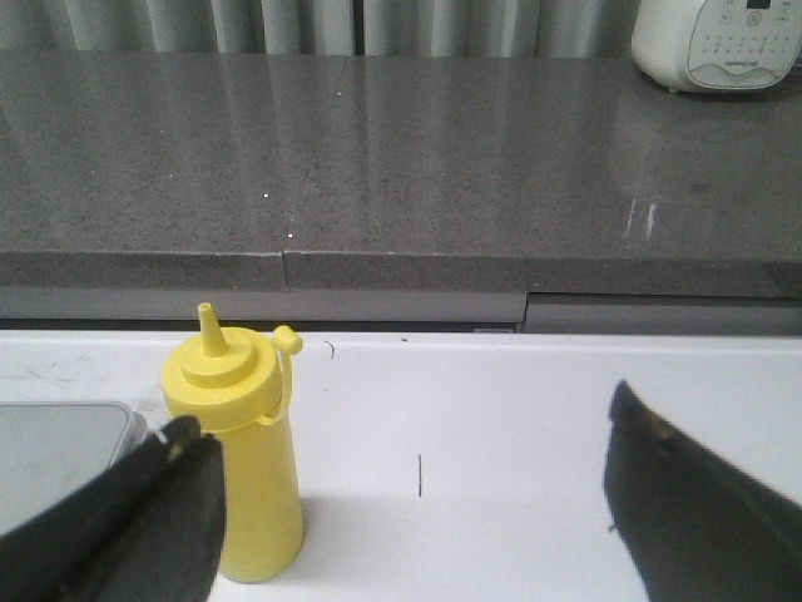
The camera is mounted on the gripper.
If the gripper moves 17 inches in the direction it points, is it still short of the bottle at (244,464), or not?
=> No
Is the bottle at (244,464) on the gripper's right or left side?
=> Left
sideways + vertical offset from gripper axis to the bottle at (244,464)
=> Left 3.3 inches / down 5.2 inches
